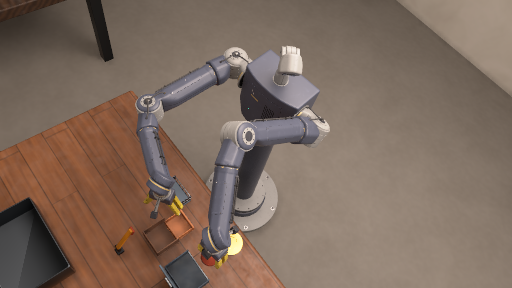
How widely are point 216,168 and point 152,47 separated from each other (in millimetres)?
2428

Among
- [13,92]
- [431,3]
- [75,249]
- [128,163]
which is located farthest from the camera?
[431,3]

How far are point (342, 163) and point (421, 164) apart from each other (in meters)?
0.709

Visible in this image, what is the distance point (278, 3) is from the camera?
391.1cm

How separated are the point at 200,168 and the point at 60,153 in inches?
45.44

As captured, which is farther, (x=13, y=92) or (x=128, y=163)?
(x=13, y=92)

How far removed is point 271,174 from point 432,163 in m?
1.421

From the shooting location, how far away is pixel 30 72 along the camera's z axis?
3010 millimetres

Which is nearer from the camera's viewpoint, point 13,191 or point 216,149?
point 13,191

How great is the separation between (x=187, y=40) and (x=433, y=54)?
2.505 meters

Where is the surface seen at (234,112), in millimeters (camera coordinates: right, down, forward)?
(-178, -261, 3150)

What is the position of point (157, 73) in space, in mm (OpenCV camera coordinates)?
(-834, -597, 3214)

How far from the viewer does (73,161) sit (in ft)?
5.976

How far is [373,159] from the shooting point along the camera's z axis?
3.153 m

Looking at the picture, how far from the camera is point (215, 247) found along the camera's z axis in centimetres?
120.2

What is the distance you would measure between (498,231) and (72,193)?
3.082 meters

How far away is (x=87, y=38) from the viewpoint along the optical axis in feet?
10.735

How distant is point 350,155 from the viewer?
3.134 metres

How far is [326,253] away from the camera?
268.9cm

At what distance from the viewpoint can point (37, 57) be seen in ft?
10.139

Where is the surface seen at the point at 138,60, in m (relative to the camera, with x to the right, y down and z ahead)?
(-1.005, -0.715, 3.248)

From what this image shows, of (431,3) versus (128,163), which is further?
(431,3)

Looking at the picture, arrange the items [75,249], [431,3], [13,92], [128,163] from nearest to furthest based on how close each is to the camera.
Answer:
1. [75,249]
2. [128,163]
3. [13,92]
4. [431,3]
